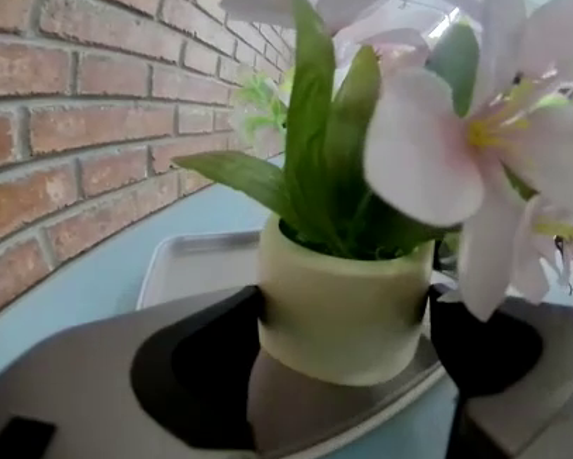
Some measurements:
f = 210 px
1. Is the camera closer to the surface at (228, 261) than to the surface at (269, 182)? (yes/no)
No
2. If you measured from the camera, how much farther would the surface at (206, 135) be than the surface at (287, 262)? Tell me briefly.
The surface at (206, 135) is 13.1 in farther back.
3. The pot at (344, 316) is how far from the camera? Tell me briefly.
Approximately 3.2 in.
